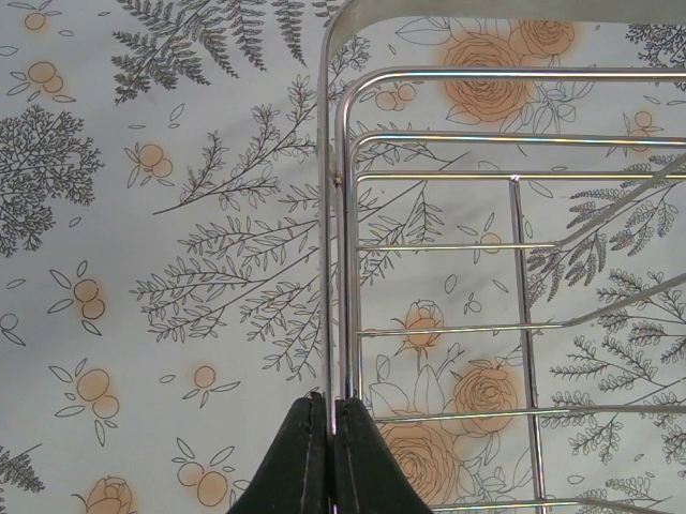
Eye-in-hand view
What's the depth to the rack seen at <511, 214>? Tell me briefly. -> Looks like 20.7 centimetres.
nearer the camera? pixel <98, 480> or pixel <611, 365>
Answer in a sentence. -> Pixel <98, 480> is closer to the camera.
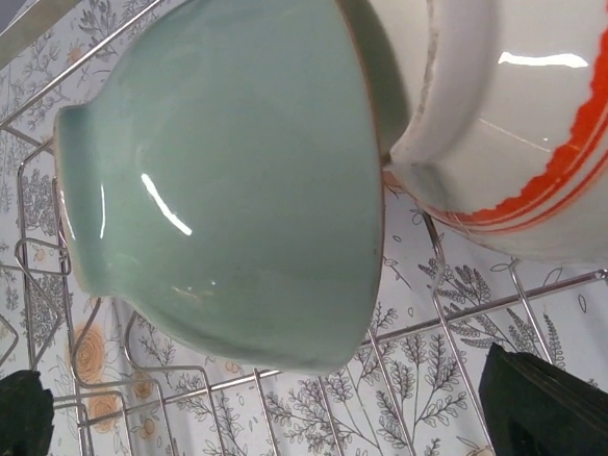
What's the depth to pixel <332, 333>? Tell me briefly. -> Looks like 10.1 centimetres.
nearer the camera? the mint bowl seen at <228, 179> or pixel <26, 91>
Answer in a sentence. -> The mint bowl seen at <228, 179> is closer to the camera.
